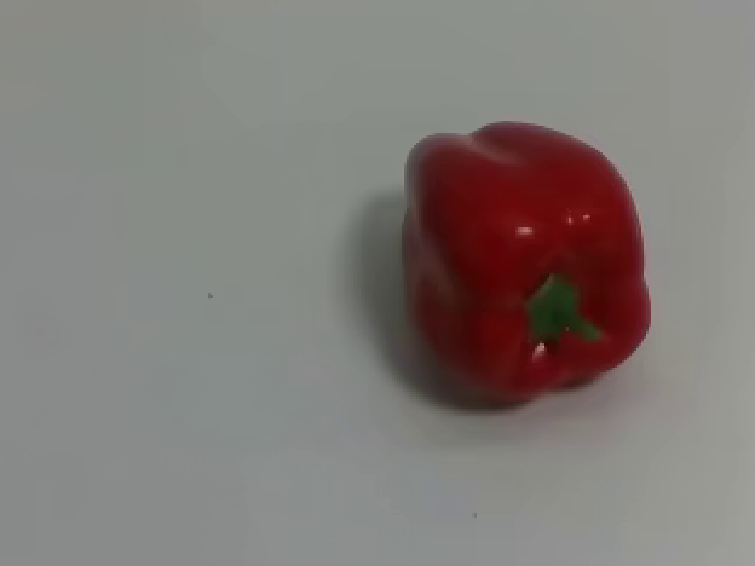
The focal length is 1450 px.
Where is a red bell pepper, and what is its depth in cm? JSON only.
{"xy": [526, 291], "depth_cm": 43.6}
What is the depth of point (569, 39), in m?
0.58
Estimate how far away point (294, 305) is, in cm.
49.1
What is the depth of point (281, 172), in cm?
53.1
